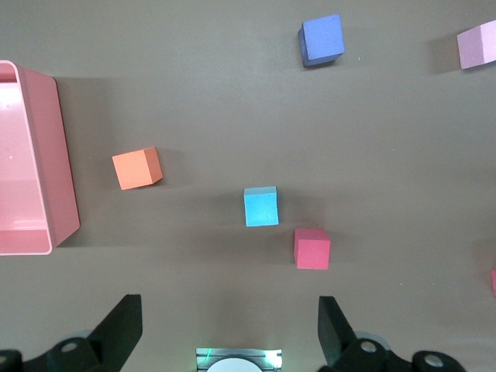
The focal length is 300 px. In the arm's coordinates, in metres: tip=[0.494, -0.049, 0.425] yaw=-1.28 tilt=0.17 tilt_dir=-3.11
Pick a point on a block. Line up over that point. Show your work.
Block: at (138, 170)
Where the gripper would land: (254, 165)
Gap right in the picture: about -0.202 m
Gap up in the picture: about 0.006 m
Picture right, in the arm's axes = (cos(yaw), sin(yaw)) = (cos(-1.28), sin(-1.28)) = (0.287, -0.958)
Picture up, in the arm's axes = (-sin(yaw), cos(yaw)) = (0.958, 0.287)
Move = gap right * picture right + gap up * picture up = -0.202 * (0.287, -0.958) + 0.006 * (0.958, 0.287) = (-0.052, 0.195) m
New position = tip + move = (0.494, -0.049) + (-0.052, 0.195) = (0.442, 0.146) m
Distance to move = sqrt((-0.052)^2 + 0.195^2) = 0.202 m
Lined up already (within 0.02 m)? 0.202 >= 0.02, so no
